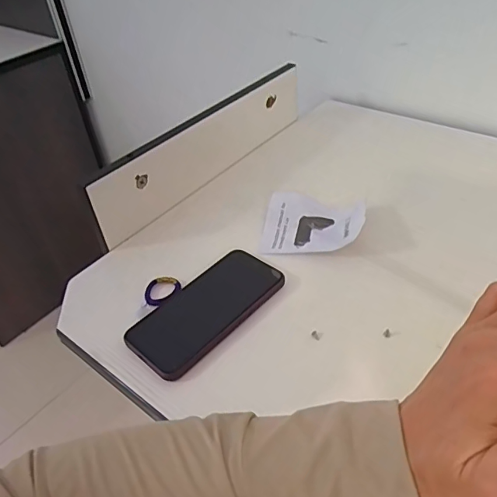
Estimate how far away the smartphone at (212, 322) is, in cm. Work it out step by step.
Edges: (144, 362), (259, 259)
Physical span across the line of sight ≈ 15.7 cm
Span in pixels = sqrt((259 - 144)^2 + (362 - 259)^2) = 154 px
Focal length ≈ 460 px
Distance from the camera = focal length * physical span / span in pixels = 460 * 15.7 / 154 = 46.9 cm
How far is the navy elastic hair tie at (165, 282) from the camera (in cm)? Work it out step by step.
Edges: (145, 303), (177, 279)
Physical span across the line of sight ≈ 4.3 cm
Span in pixels = sqrt((177 - 145)^2 + (303 - 279)^2) = 40 px
Distance from the camera = focal length * physical span / span in pixels = 460 * 4.3 / 40 = 49.5 cm
